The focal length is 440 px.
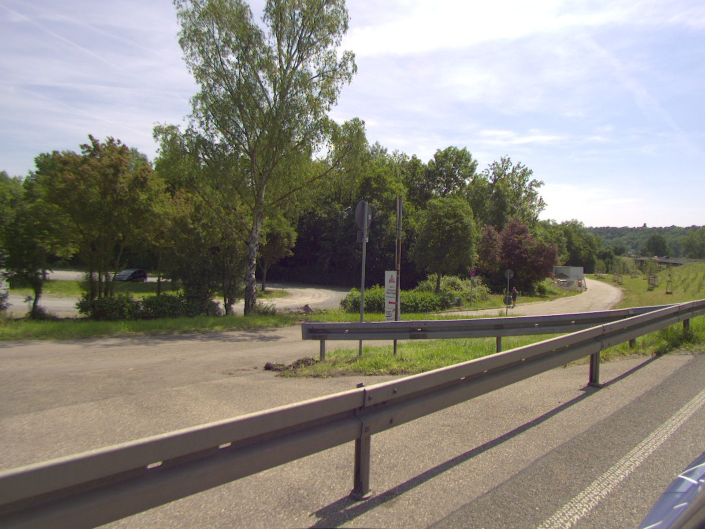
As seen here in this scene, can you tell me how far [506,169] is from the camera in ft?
240

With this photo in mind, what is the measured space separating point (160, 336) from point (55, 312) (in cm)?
1868

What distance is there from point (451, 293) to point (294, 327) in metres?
21.7

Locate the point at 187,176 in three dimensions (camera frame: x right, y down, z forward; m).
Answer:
(-6.88, -3.52, 17.97)

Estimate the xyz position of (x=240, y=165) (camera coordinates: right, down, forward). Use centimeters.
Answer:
(-441, -374, 1707)

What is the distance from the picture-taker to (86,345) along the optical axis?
1050cm

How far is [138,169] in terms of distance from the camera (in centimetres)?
2270

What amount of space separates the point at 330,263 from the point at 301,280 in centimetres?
405

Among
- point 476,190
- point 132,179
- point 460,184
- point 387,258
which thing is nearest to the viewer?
point 132,179

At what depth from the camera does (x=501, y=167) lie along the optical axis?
2934 inches

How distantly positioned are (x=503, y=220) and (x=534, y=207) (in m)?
19.6

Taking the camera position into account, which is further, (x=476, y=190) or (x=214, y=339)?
(x=476, y=190)

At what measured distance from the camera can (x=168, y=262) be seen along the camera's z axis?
23576 mm

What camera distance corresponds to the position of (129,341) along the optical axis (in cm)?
1118

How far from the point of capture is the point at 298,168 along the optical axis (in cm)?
1635

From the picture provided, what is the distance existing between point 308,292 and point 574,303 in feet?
85.7

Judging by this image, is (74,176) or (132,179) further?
(132,179)

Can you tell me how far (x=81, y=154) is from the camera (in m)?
21.5

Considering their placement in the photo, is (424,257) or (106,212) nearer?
(106,212)

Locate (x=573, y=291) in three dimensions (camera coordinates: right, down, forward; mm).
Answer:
(28923, 3333, 58258)

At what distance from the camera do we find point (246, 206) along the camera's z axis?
18.2 m

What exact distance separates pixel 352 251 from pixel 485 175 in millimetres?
31829

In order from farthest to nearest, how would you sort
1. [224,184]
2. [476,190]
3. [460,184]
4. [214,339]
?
[476,190], [460,184], [224,184], [214,339]
